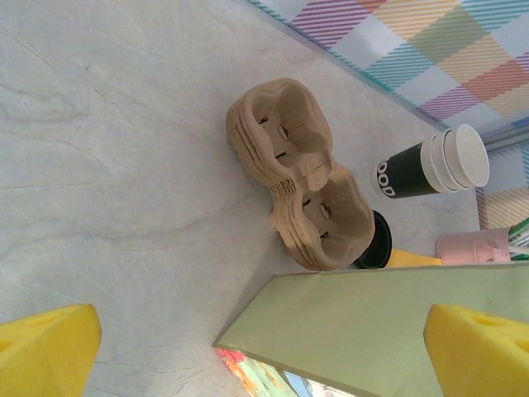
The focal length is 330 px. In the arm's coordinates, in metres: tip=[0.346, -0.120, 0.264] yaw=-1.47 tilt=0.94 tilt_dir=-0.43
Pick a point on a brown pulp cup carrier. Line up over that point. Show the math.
Brown pulp cup carrier: at (278, 128)
Spot straight below the gripper: (103, 310)
Gap right in the picture ≈ 0.157 m
Gap up in the picture ≈ 0.205 m
Picture right, in the arm's axes = (cos(yaw), sin(yaw)) = (cos(-1.47), sin(-1.47)) = (0.101, -0.995)
Picture up, in the arm's axes = (-sin(yaw), cos(yaw)) = (0.995, 0.101)
Move = gap right · picture right + gap up · picture up = 0.157 · (0.101, -0.995) + 0.205 · (0.995, 0.101) = (0.220, -0.136) m
New position = tip + move = (0.346, -0.120) + (0.220, -0.136) = (0.566, -0.256) m
Length of the move = √(0.220² + (-0.136)²) = 0.259 m
Lined up already (within 0.02 m)? 0.259 ≥ 0.02, so no
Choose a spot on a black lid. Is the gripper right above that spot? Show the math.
Black lid: at (375, 256)
Spot straight below the gripper: (103, 310)
Gap right in the picture ≈ 0.350 m
Gap up in the picture ≈ 0.069 m
Picture right, in the arm's axes = (cos(yaw), sin(yaw)) = (cos(-1.47), sin(-1.47)) = (0.101, -0.995)
Picture up, in the arm's axes = (-sin(yaw), cos(yaw)) = (0.995, 0.101)
Move = gap right · picture right + gap up · picture up = 0.350 · (0.101, -0.995) + 0.069 · (0.995, 0.101) = (0.104, -0.341) m
New position = tip + move = (0.346, -0.120) + (0.104, -0.341) = (0.450, -0.461) m
Length of the move = √(0.104² + (-0.341)²) = 0.357 m
Lined up (within 0.02 m)? 0.357 ≥ 0.02, so no
